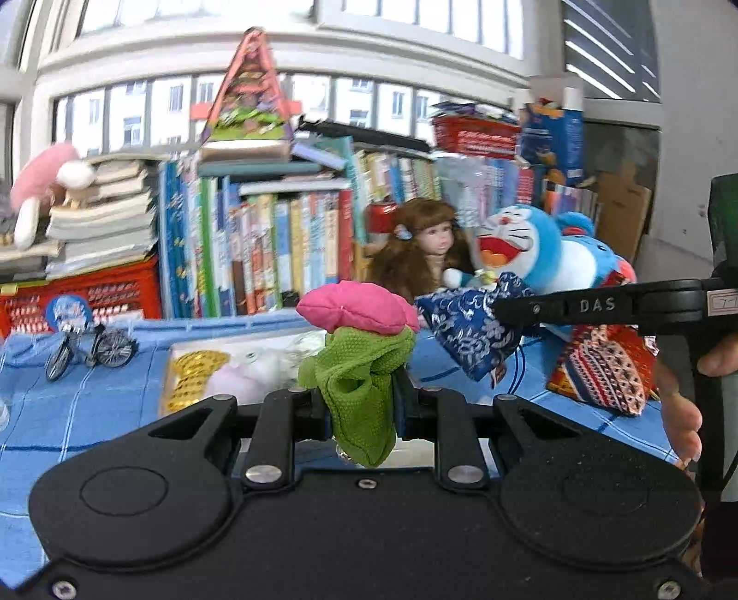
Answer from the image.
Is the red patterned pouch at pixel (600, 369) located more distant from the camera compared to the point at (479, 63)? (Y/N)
N
